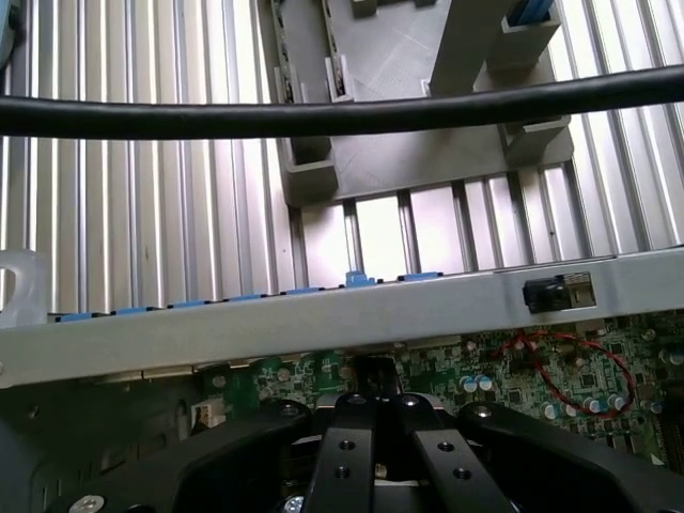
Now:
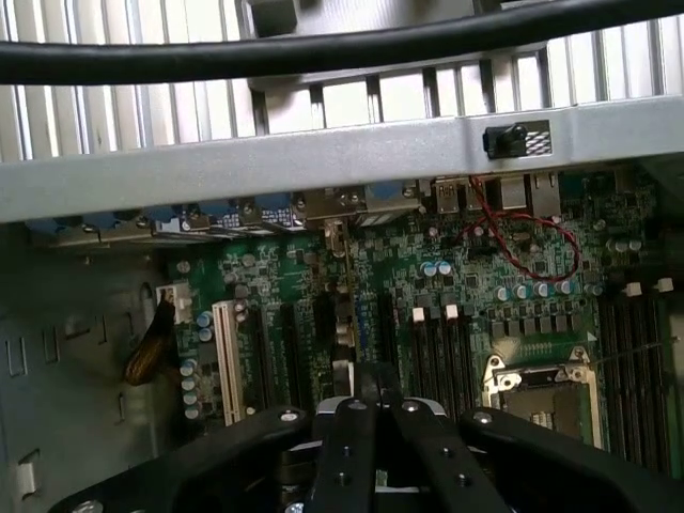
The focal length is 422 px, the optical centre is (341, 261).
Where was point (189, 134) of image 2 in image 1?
[230, 249]
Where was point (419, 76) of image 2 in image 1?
[448, 189]
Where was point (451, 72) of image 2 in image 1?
[479, 184]
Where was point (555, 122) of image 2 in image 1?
[596, 273]
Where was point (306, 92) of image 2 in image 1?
[339, 207]
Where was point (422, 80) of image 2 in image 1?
[452, 192]
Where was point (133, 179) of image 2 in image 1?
[180, 337]
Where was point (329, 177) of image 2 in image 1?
[370, 334]
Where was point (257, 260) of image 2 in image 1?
[291, 374]
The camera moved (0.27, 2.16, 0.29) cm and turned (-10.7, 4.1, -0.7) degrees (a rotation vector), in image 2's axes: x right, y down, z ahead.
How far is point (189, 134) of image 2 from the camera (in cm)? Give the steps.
In image 1: (230, 249)
Lens distortion: small
With the camera's turn undone = (230, 249) rotated by (10.7, -4.1, 0.7) degrees = (195, 166)
Parallax in y = 166 - 134 = 32 px
Pixels from centre = 166 - 261 = -95 px
Depth = (focal length · move down - pixels from centre · move ahead) / parallax = (422 · 2.16 - (-95) · 0.29) / 32 = (911.52 - (-27.55)) / 32 = 939.07 / 32 = 29.3 cm
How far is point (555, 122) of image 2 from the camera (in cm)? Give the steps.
In image 1: (596, 273)
Lens distortion: small
With the camera's turn undone = (596, 273) rotated by (10.7, -4.1, 0.7) degrees = (559, 198)
Parallax in y = 198 - 122 = 76 px
Pixels from centre = 198 - 261 = -63 px
Depth = (focal length · move down - pixels from centre · move ahead) / parallax = (422 · 2.16 - (-63) · 0.29) / 76 = (911.52 - (-18.27)) / 76 = 929.79 / 76 = 12.2 cm
